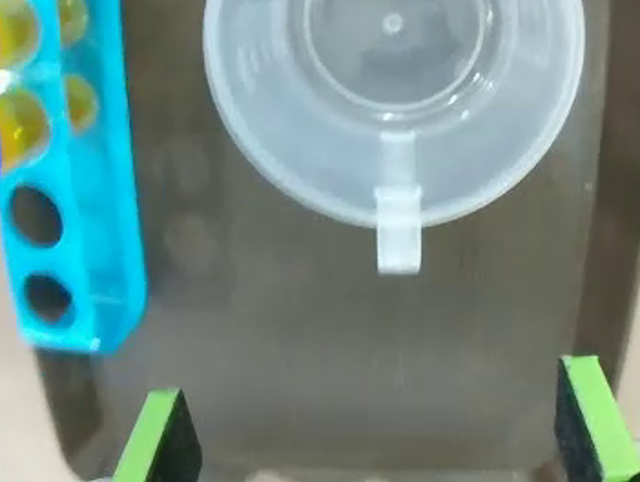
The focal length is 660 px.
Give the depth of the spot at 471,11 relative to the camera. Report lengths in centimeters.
25.5 centimeters
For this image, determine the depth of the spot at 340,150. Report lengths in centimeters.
19.2 centimeters
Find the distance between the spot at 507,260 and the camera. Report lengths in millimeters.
294 millimeters
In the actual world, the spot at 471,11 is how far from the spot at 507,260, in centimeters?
11.2 centimeters
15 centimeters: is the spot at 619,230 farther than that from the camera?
yes
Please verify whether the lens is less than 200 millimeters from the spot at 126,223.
no
